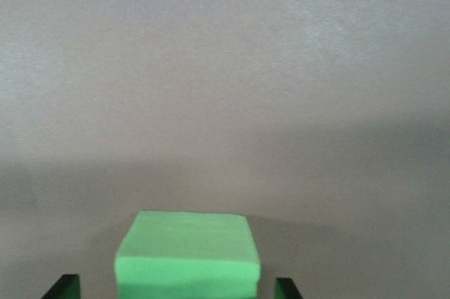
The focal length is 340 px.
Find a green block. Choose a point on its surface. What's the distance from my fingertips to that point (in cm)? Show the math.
Where the fingertips would meet: pixel (178, 294), depth ~ 16.4 cm
Green block: pixel (186, 281), depth ~ 13.1 cm
Ahead = object depth - fingertip depth = 13.1 - 16.4 = -3.3 cm
Right of the fingertips ~ 0.5 cm
Down from the fingertips ~ -1.8 cm
Distance = sqrt(ahead**2 + right**2 + down**2) = sqrt((-3.3)**2 + 0.5**2 + (-1.8)**2) = 3.8 cm
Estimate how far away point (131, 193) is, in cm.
18.7
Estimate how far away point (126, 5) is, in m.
0.17
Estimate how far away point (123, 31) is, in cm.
17.1
